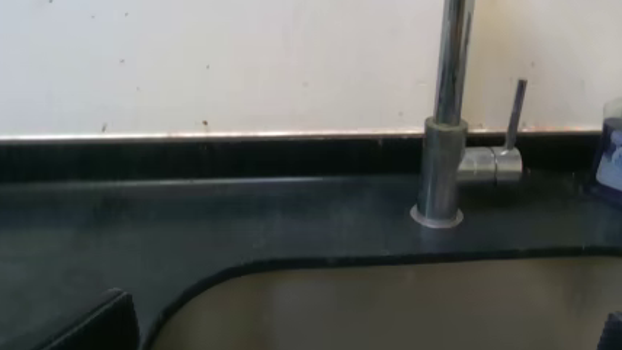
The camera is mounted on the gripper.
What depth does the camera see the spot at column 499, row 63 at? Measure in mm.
Estimated at 469 mm.

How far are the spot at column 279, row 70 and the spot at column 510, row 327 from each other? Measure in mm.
Best guess: 326 mm.

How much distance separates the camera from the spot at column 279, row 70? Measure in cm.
I'd estimate 48 cm.

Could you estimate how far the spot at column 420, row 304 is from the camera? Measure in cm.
It's 40 cm away.

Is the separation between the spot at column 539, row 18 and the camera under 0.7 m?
Yes.

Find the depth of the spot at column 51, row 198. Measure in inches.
Around 20 in.

